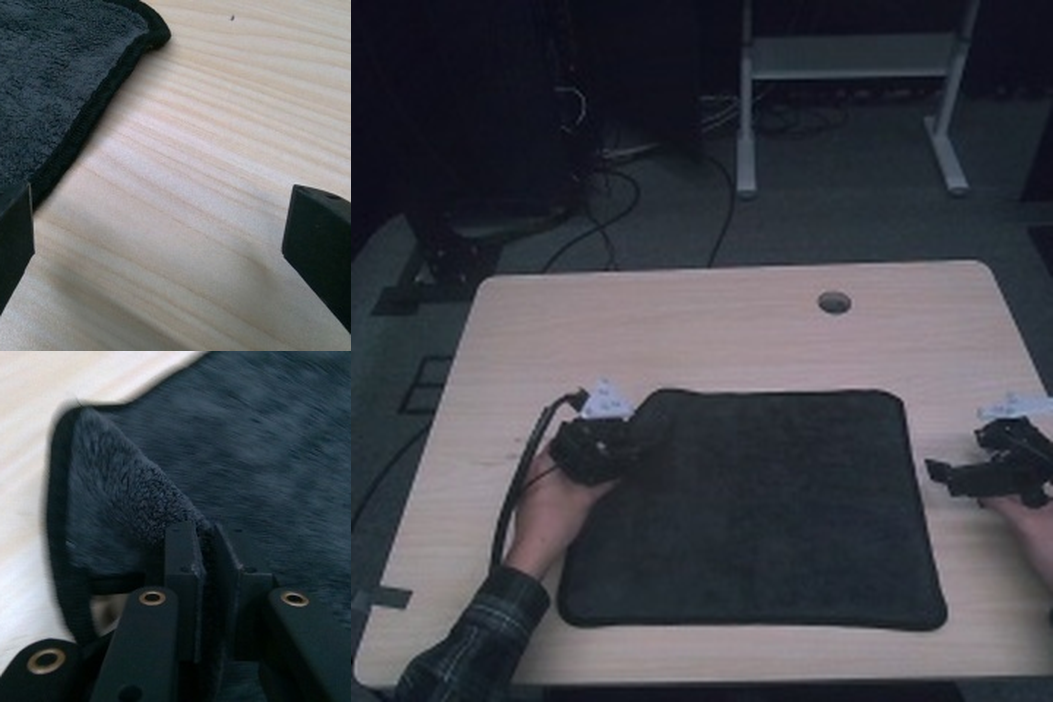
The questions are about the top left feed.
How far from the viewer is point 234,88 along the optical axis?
15.5cm

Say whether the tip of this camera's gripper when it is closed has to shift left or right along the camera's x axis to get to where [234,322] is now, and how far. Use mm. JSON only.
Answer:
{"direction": "right", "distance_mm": 28}

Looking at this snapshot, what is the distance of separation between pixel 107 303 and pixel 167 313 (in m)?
0.021

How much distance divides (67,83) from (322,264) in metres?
0.123

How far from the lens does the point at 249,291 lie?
11.4cm

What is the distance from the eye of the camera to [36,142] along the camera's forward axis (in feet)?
0.425

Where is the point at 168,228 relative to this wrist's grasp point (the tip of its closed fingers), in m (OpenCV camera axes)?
(0.006, 0.014, 0.009)

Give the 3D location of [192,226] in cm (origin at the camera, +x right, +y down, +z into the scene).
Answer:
(0.6, 1.9, 12.3)

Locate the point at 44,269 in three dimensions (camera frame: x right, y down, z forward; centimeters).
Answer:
(-4.7, 3.4, 10.9)

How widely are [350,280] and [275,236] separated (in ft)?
0.157

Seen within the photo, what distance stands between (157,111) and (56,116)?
45 mm

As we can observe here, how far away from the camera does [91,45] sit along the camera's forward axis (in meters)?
0.156

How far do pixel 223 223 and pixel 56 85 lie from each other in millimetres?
97

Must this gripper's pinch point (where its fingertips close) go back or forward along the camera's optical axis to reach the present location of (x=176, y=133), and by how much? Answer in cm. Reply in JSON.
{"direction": "forward", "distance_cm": 2.8}

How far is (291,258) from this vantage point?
103 mm

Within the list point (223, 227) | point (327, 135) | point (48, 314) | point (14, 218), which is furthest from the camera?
point (327, 135)

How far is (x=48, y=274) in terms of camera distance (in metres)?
0.109

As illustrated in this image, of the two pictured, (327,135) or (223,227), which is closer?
(223,227)

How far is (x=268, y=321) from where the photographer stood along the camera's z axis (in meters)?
0.110

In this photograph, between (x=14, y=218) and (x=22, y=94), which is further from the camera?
(x=22, y=94)

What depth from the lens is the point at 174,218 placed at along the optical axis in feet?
0.405

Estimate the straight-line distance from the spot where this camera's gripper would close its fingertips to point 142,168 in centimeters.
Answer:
2.2

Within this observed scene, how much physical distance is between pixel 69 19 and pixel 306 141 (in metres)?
0.130

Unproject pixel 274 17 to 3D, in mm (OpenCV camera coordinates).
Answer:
(52, -85, 179)

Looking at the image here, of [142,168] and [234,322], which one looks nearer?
[234,322]

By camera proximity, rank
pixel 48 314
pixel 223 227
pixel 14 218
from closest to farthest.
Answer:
1. pixel 14 218
2. pixel 48 314
3. pixel 223 227

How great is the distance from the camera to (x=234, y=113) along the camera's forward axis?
0.148 metres
